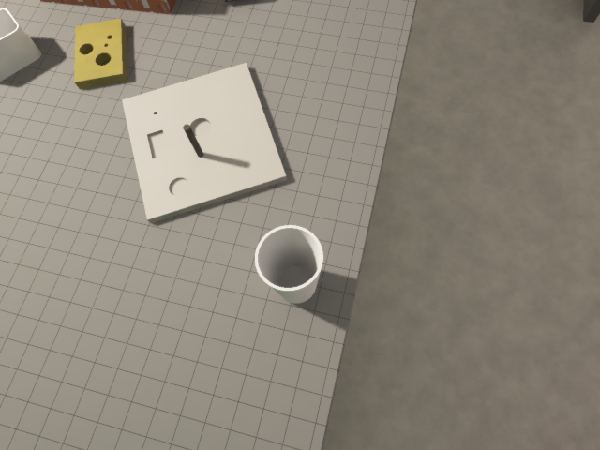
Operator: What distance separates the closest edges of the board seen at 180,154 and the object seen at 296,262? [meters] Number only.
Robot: 0.118
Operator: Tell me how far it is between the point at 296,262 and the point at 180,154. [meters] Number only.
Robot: 0.233
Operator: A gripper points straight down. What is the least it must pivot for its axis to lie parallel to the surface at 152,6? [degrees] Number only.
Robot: 0
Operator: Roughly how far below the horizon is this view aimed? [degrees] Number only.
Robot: 68
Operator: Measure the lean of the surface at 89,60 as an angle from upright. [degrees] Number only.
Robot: 90
